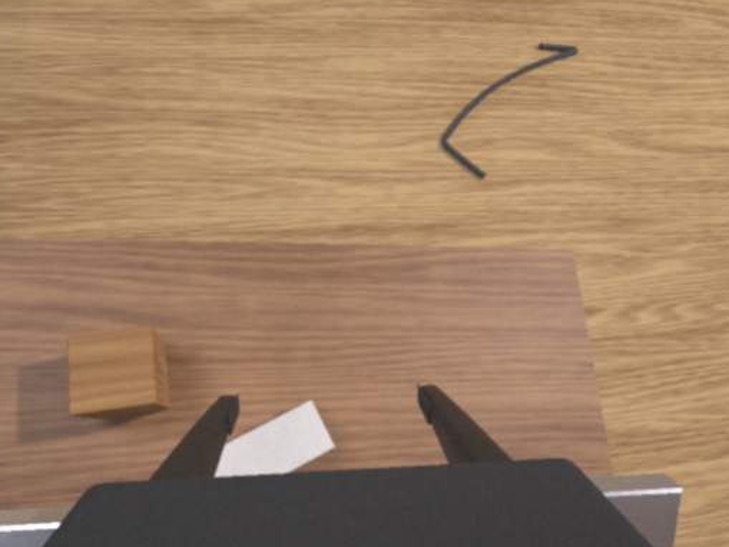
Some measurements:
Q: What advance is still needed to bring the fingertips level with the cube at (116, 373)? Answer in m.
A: approximately 0.069 m
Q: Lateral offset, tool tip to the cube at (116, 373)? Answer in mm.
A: left 97 mm
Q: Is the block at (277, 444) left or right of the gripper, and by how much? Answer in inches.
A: left 1.0 in
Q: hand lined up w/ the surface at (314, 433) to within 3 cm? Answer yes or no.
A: no
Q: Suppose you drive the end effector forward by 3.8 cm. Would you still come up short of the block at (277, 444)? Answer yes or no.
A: yes
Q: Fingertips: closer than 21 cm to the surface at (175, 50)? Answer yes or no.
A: no
